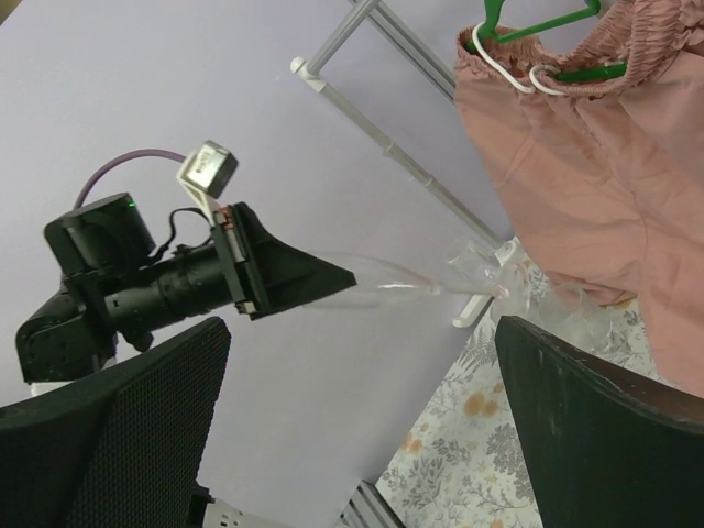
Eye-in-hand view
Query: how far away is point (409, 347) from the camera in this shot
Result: Approximately 37.0 in.
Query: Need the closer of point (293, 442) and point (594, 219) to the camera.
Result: The nearer one is point (594, 219).
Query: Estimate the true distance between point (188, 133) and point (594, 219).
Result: Somewhere around 25.0 in.
